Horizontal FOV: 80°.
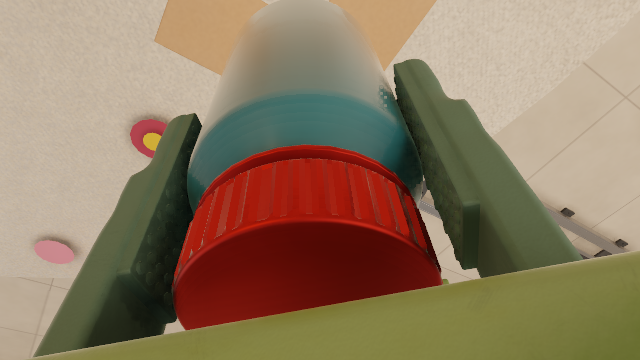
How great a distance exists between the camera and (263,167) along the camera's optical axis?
8.0cm

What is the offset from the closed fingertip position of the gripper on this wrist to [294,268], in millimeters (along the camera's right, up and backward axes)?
(3, -45, 69)

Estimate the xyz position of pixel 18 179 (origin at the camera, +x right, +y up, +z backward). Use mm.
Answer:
(-379, 1, -479)

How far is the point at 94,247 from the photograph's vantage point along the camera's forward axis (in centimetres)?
9.0

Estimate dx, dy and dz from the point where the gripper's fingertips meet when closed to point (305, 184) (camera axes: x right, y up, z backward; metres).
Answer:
(0.005, -0.028, 0.069)

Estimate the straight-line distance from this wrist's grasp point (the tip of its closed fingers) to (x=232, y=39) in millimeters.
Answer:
275

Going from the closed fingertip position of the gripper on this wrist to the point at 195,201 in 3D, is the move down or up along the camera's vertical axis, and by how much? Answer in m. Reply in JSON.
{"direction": "down", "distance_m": 0.033}

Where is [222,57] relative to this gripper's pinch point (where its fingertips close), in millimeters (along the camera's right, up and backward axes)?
(-93, 99, -249)

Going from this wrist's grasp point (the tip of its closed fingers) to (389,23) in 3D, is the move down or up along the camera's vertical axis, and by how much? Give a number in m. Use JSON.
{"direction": "up", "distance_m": 0.128}

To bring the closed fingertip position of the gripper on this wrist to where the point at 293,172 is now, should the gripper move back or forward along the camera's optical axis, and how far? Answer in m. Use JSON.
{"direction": "back", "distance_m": 0.068}

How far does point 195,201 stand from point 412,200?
0.058m

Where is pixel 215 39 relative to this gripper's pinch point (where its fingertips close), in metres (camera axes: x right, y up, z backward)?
(-0.097, 0.113, -0.237)

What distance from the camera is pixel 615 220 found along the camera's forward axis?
5.578ft

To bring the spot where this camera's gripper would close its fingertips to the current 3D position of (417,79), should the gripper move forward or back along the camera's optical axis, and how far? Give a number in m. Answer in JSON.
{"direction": "back", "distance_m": 0.029}

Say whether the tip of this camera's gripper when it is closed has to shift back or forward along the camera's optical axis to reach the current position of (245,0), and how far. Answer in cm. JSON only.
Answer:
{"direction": "forward", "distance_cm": 21.6}

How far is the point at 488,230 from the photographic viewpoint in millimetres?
72

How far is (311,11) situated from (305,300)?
11.0 centimetres

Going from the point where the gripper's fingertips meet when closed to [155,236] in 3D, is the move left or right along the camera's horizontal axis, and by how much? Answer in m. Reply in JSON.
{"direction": "left", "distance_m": 0.033}

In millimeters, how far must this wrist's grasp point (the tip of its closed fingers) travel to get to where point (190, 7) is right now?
281

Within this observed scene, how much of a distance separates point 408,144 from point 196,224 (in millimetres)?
57
